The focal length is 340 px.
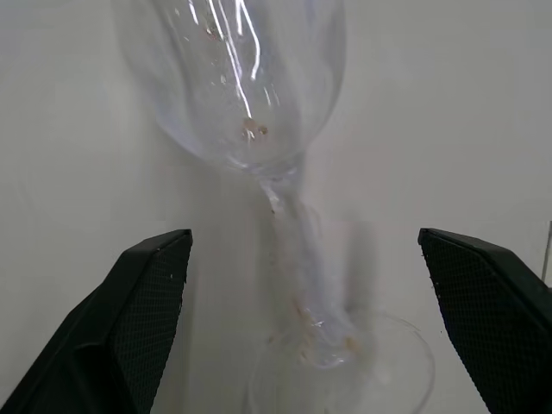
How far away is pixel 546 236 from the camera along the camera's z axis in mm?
218

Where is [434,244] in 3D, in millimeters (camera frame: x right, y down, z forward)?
(45, 10, 94)

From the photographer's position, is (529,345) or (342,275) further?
(342,275)

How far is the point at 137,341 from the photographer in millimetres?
64

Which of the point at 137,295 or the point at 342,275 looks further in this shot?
the point at 342,275

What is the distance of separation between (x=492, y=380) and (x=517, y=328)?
0.015 m

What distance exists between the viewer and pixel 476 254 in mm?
73

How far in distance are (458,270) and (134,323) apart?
73 millimetres

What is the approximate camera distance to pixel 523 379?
6.2cm

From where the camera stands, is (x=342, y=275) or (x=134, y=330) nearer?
(x=134, y=330)

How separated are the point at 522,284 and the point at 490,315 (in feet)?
0.035

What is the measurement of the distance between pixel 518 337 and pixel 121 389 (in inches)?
2.91

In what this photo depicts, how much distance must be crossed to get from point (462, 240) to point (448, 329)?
2.4 cm

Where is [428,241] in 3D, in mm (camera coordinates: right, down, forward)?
(45, 10, 98)

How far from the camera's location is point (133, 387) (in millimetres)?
63

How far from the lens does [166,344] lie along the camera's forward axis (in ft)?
0.261

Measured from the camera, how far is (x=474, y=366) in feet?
0.250

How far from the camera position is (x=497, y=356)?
0.227 feet

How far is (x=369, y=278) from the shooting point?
17.1 cm

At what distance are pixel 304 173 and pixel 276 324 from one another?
70mm

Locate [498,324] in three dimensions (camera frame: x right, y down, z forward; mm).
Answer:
(46, 24, 69)
